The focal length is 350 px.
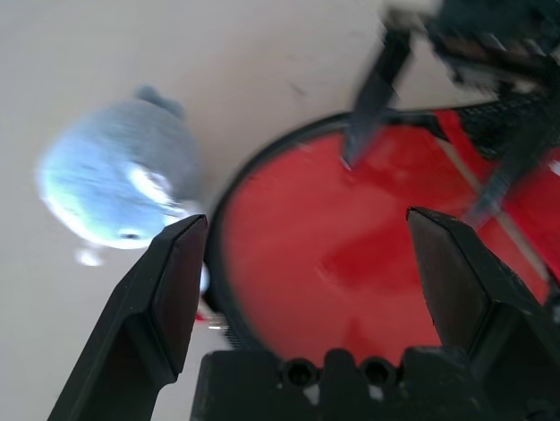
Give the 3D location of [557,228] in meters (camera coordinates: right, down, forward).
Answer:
(0.144, 0.010, 0.181)

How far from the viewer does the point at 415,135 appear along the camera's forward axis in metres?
0.223

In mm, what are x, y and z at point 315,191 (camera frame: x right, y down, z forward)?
(23, -12, 225)

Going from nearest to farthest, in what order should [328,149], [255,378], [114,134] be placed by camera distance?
1. [255,378]
2. [114,134]
3. [328,149]

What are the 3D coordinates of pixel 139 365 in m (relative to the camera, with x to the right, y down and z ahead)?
(-0.032, 0.035, 0.080)

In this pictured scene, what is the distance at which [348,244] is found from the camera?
0.682 ft

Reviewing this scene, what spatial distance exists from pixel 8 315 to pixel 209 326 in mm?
117

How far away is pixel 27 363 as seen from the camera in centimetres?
18.3

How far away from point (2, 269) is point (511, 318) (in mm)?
261

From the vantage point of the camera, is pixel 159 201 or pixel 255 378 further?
pixel 159 201

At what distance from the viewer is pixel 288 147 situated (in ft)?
0.789

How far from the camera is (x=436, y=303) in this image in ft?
0.324

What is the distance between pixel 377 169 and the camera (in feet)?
0.725

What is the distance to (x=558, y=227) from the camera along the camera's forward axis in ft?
0.594

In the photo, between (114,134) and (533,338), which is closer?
(533,338)

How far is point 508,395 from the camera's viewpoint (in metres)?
0.073

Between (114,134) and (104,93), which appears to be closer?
(114,134)

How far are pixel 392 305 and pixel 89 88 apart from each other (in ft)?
0.998

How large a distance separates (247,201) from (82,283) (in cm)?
10.8

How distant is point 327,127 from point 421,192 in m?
0.078

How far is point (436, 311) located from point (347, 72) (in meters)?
0.248

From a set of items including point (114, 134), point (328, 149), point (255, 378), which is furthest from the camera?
point (328, 149)

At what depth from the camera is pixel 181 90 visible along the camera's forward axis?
300 millimetres
